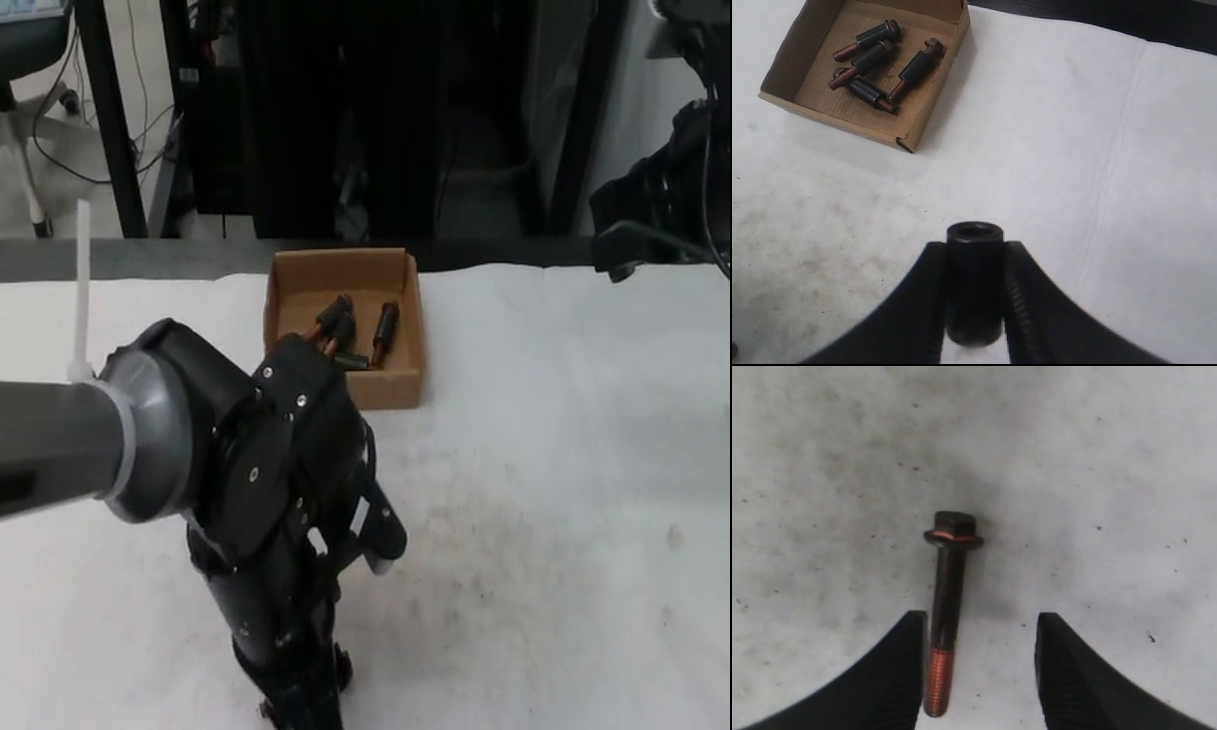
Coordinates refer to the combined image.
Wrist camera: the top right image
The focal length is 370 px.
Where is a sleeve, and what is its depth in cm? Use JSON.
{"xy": [974, 292], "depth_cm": 10.6}
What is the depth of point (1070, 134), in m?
0.327
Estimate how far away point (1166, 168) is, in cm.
30.6
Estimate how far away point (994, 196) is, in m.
0.325
